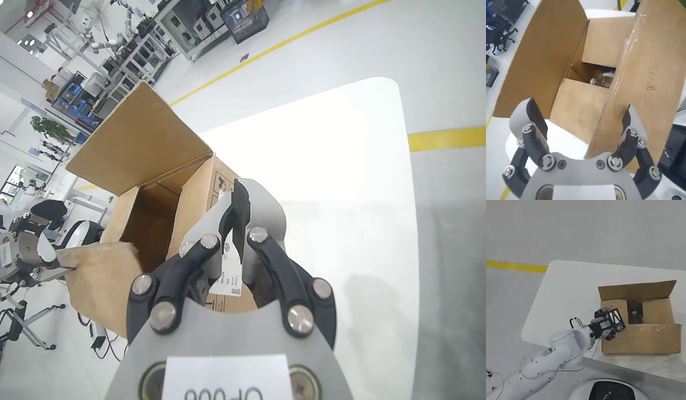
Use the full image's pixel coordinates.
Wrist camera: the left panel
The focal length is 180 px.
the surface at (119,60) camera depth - 13.0 feet
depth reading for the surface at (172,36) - 9.8 feet
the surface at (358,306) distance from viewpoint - 0.7 feet
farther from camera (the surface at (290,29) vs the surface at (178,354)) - the surface at (290,29)
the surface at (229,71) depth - 7.4 feet
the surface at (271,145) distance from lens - 1.4 feet
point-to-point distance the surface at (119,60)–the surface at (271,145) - 17.6 feet
